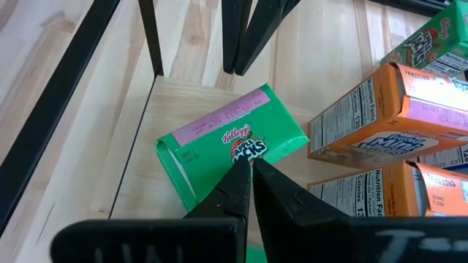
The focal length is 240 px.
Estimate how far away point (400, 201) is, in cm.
13.1
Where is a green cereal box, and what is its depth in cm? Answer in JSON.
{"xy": [433, 51], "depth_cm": 28.8}
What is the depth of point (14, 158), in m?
0.09
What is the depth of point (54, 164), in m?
0.25
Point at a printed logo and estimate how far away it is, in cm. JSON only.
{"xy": [235, 134], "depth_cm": 11.5}
